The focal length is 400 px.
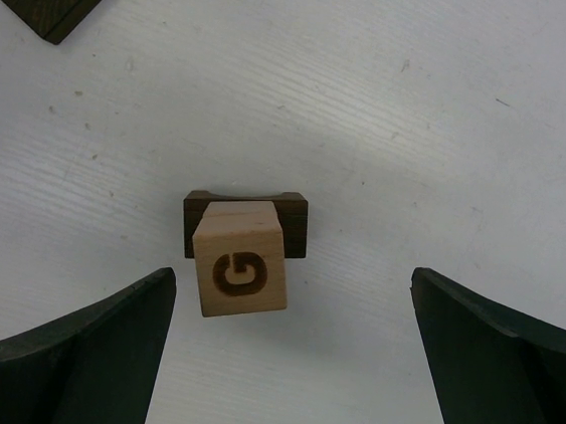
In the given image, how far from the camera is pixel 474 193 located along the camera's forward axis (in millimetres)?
229

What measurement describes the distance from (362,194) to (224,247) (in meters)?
0.12

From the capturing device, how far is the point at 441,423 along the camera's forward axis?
25.9cm

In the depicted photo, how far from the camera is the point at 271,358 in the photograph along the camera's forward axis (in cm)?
23.7

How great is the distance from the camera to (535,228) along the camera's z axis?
23.8 cm

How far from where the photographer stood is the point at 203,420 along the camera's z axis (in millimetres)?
240

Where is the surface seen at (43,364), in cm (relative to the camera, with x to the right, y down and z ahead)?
(-4.3, 2.8, 7.2)

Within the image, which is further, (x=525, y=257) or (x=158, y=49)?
(x=525, y=257)

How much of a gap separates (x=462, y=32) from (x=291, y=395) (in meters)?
0.23

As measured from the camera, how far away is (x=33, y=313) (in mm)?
218

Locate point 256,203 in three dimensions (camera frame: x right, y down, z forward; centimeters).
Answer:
(-1.2, -0.4, 18.5)

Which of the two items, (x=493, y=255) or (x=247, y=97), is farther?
(x=493, y=255)

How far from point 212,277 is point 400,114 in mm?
144

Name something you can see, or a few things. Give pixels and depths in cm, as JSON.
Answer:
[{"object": "dark brown notched block", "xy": [295, 221], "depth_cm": 19.1}]

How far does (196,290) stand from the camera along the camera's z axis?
8.84 inches

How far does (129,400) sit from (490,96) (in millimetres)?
227

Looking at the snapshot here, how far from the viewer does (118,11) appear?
195 millimetres

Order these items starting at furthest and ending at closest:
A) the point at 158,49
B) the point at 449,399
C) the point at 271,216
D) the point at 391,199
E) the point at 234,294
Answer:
the point at 391,199 > the point at 158,49 > the point at 271,216 > the point at 234,294 > the point at 449,399
